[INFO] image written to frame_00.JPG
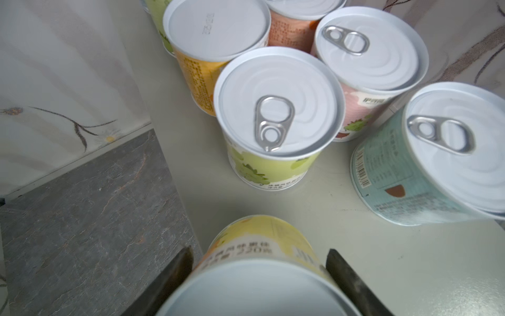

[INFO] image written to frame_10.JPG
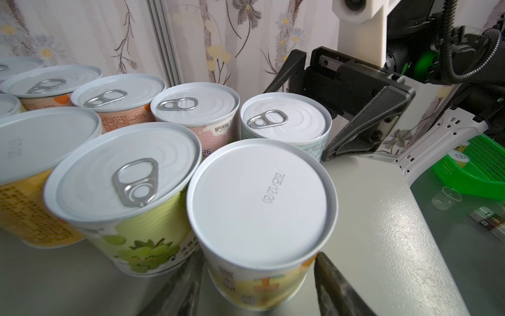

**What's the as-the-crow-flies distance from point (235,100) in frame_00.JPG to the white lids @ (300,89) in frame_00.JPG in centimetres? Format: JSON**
{"estimate_cm": 3.9}

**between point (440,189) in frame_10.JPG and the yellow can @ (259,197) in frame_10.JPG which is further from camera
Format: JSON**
{"estimate": "point (440,189) in frame_10.JPG"}

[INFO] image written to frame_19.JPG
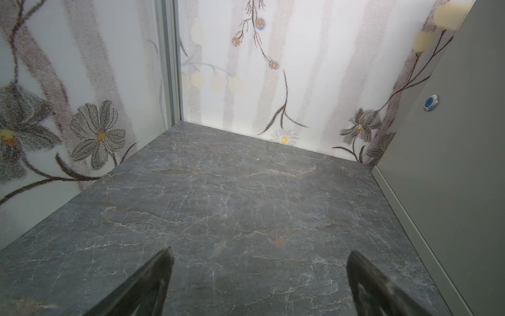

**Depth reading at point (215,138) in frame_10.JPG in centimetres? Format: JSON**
{"estimate_cm": 14.1}

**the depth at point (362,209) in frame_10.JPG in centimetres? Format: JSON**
{"estimate_cm": 15.2}

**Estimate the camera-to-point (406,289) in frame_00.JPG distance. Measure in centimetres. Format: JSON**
{"estimate_cm": 12.0}

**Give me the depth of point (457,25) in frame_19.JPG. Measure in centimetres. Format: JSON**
{"estimate_cm": 35.6}

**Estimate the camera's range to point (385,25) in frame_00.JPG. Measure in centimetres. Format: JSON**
{"estimate_cm": 12.8}

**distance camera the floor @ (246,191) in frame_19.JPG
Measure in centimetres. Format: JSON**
{"estimate_cm": 30.3}

